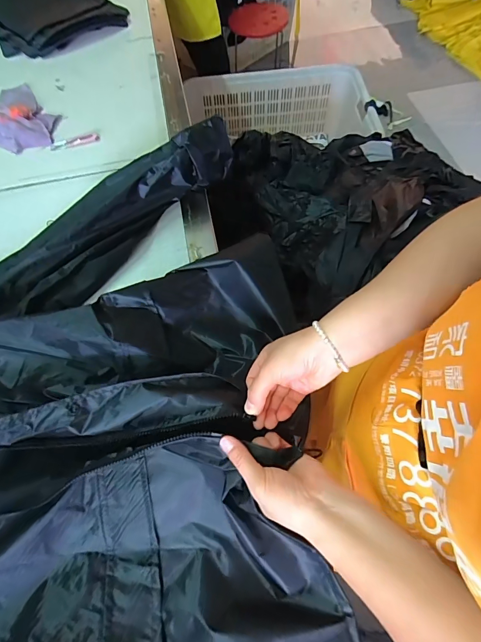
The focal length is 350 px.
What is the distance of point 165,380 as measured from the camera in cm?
40.2

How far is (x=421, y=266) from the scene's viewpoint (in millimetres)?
315

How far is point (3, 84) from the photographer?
80.4 centimetres

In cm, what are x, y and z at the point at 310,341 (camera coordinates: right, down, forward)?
(6.6, 1.9, 33.7)

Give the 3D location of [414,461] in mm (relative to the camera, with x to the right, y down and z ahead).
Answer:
(150, 122, 313)

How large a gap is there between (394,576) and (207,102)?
1778 mm

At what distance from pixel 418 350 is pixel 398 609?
0.710ft

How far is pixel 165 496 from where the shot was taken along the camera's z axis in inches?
15.63

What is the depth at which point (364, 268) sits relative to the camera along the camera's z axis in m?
0.832

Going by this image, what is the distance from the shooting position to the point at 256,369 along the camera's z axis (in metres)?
0.389

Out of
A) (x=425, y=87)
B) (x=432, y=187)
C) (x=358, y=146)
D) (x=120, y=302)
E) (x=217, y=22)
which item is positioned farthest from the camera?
(x=425, y=87)

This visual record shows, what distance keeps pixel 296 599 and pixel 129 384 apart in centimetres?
28.3

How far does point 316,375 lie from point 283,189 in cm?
81.4

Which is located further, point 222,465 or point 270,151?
point 270,151

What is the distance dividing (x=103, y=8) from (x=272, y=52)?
1475 millimetres

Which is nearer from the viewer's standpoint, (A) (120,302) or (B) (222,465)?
(B) (222,465)

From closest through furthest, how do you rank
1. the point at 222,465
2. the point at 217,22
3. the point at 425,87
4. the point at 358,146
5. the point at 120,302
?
the point at 222,465, the point at 120,302, the point at 358,146, the point at 217,22, the point at 425,87

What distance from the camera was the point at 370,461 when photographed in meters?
0.364

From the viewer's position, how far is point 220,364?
18.02 inches

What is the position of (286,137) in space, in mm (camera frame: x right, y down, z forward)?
(144, -586, 1092)

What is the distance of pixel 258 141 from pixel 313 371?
0.955 m

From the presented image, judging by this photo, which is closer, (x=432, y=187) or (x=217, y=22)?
(x=432, y=187)

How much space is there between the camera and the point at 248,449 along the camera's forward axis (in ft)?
1.137
